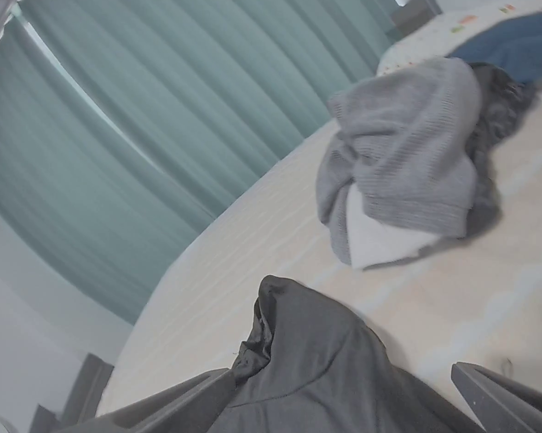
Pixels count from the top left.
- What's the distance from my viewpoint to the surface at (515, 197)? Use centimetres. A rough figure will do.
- around 13cm
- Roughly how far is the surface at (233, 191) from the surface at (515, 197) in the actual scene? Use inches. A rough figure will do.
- around 57in
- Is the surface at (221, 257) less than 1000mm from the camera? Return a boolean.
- true
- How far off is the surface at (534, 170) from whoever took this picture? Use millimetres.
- around 132mm
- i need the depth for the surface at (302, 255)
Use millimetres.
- around 340mm
